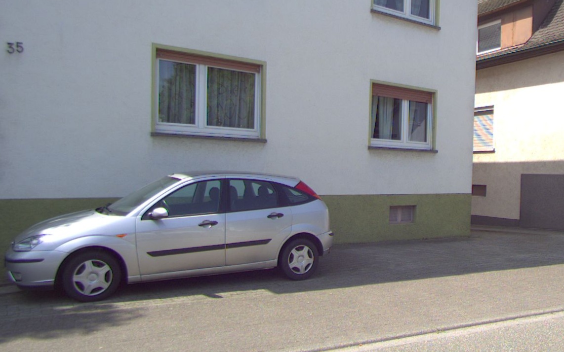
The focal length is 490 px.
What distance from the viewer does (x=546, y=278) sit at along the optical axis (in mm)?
6903

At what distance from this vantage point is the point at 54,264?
5.94m

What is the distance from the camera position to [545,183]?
44.8 feet

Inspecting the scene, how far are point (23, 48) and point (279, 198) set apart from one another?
13.3 ft

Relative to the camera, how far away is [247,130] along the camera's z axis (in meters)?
9.07

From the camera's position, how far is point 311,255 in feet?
23.0

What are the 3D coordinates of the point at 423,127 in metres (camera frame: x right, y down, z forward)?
(3.31, -1.09, 11.04)

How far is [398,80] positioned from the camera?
411 inches

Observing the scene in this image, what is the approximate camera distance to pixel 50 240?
5751mm

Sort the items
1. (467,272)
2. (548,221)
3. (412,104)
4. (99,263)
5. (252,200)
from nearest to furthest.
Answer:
(99,263)
(467,272)
(252,200)
(412,104)
(548,221)

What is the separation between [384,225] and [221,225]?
5.02m

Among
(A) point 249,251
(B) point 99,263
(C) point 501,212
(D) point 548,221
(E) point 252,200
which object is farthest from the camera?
(C) point 501,212

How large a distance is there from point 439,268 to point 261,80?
4472 millimetres

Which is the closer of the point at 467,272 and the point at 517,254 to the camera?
the point at 467,272

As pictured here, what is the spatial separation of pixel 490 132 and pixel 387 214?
7.16 meters

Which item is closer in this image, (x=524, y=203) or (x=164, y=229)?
(x=164, y=229)

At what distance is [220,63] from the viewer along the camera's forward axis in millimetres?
8701

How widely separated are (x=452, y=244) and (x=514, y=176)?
6.41 m

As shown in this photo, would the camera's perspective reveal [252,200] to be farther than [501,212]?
No

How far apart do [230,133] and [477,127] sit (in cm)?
1070

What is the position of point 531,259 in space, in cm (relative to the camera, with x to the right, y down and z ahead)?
(443, 143, 812)

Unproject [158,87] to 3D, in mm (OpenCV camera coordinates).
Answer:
(-2016, -1428, 8511)

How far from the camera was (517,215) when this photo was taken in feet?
47.6
